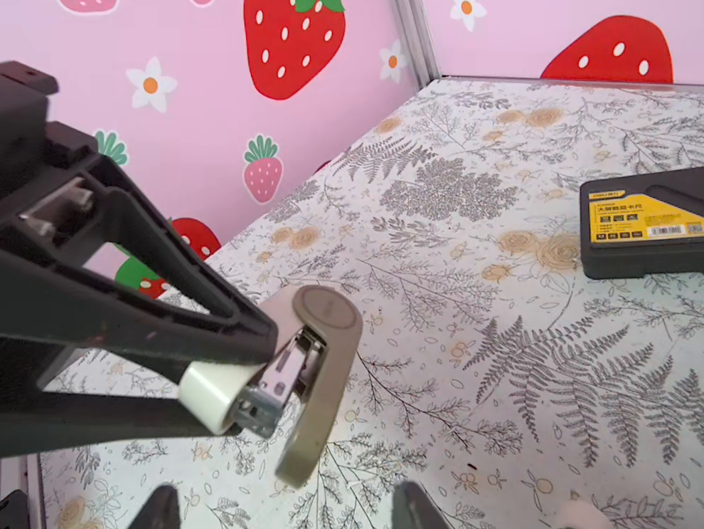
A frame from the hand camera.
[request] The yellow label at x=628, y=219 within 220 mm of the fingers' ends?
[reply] nope
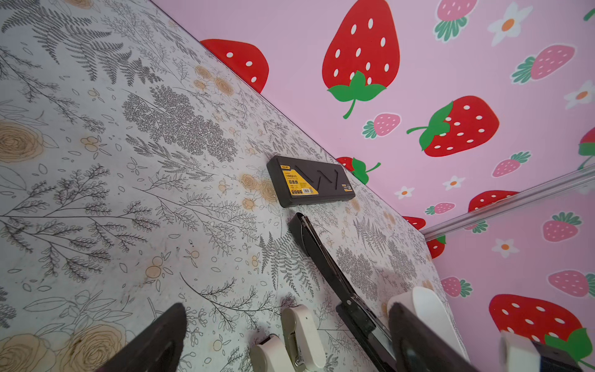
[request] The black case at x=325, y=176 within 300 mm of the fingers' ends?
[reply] nope
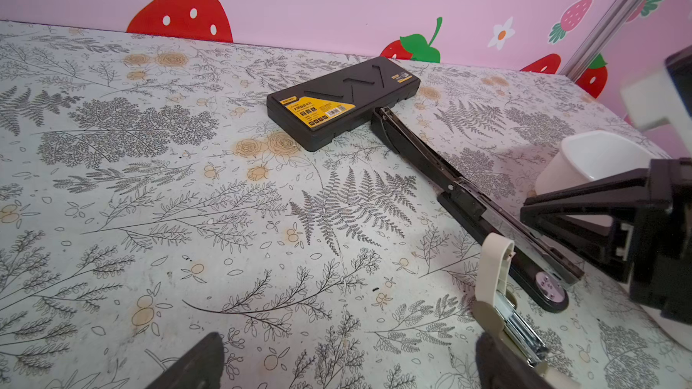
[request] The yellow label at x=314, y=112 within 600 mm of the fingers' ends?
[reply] yep
